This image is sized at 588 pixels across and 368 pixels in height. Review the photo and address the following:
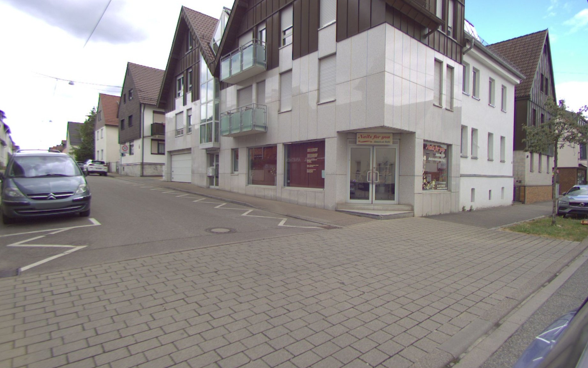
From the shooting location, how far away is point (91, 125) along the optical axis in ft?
191

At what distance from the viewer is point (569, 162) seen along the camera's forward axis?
34108 mm

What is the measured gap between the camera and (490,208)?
50.5 feet

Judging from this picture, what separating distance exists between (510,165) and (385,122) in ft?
41.7

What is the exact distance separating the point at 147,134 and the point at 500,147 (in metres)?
30.1

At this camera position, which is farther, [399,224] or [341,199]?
[341,199]

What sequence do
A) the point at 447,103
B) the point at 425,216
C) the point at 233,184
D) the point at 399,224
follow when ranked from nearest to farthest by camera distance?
the point at 399,224
the point at 425,216
the point at 447,103
the point at 233,184

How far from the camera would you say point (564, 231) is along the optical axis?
358 inches

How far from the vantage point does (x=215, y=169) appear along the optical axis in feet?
63.6

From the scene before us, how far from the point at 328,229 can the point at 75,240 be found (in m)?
5.53

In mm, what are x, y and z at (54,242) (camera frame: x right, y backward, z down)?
(-4578, -6024, 1080)

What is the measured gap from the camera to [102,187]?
54.8 feet

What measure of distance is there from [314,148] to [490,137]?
10463mm

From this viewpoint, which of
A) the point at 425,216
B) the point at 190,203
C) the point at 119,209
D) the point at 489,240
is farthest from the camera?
the point at 190,203

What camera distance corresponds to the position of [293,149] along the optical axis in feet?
46.4

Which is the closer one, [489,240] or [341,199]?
[489,240]

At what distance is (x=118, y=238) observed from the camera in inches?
251

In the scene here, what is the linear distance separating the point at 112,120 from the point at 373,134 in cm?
4572

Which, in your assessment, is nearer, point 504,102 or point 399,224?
point 399,224

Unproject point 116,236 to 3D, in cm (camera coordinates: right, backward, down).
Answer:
(-368, -653, 104)

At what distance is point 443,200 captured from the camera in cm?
1274

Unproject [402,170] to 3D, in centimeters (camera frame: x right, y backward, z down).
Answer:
(405, -1178, -47)

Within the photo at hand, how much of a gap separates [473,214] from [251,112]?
10277 millimetres
